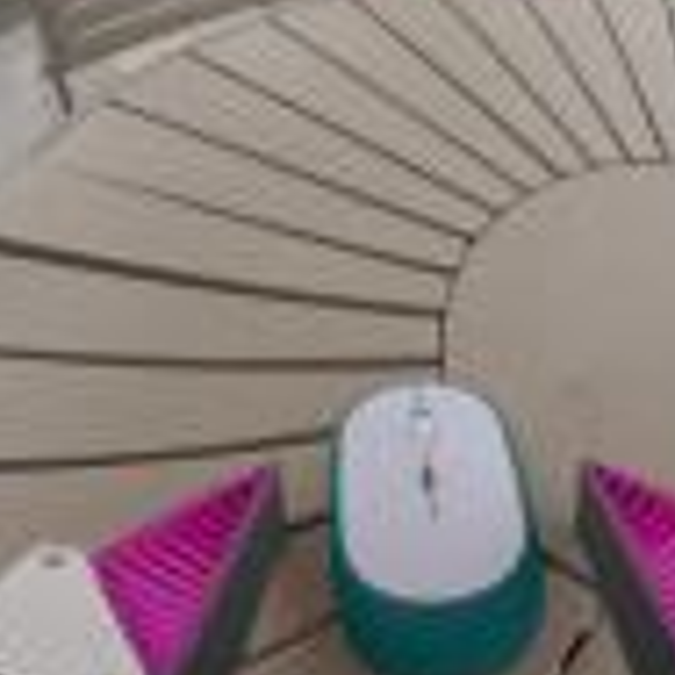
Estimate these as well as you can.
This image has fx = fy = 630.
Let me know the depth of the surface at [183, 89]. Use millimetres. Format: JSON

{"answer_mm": 377}

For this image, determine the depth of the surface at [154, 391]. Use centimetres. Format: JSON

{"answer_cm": 24.0}

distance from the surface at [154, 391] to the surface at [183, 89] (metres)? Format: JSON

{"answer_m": 0.226}

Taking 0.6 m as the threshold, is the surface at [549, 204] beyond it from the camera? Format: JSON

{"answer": false}

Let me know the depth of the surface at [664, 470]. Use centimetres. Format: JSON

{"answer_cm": 19.7}

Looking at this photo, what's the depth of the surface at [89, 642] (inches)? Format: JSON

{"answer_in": 3.4}

